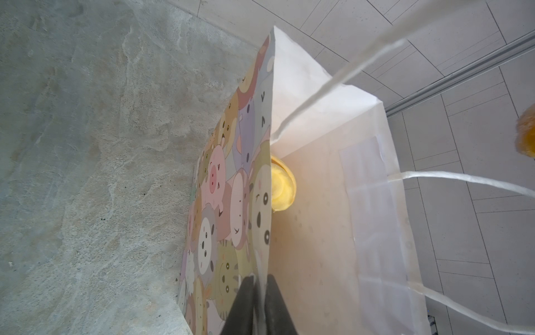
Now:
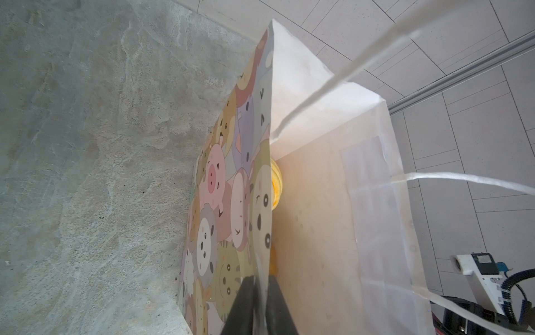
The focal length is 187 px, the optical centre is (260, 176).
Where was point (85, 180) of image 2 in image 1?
[86, 182]
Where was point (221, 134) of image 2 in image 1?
[223, 135]
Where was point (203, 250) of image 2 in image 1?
[204, 249]
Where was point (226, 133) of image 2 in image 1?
[227, 135]
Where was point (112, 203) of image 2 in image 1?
[113, 205]
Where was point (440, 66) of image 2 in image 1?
[439, 68]
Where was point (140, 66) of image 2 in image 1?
[140, 69]
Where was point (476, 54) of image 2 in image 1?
[474, 56]
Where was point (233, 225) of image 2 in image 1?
[232, 224]
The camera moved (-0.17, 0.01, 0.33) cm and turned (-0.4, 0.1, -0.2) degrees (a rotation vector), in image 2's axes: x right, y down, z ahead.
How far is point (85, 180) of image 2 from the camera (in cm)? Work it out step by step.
Same point in image 1: (86, 182)
Lens distortion: small
With the camera's turn undone = (86, 182) rotated by (0.4, -0.1, 0.2) degrees = (85, 180)
Parallax in x = 85 - 85 = 0 px, too small to triangulate
Depth by eye ≈ 25.2 cm
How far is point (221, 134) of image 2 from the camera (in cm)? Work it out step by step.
Same point in image 1: (223, 135)
Lens distortion: small
With the camera's turn undone = (223, 135) rotated by (0.4, -0.1, 0.2) degrees = (223, 133)
Parallax in x = 223 - 221 = 2 px, too small to triangulate
Depth by eye ≈ 17.5 cm
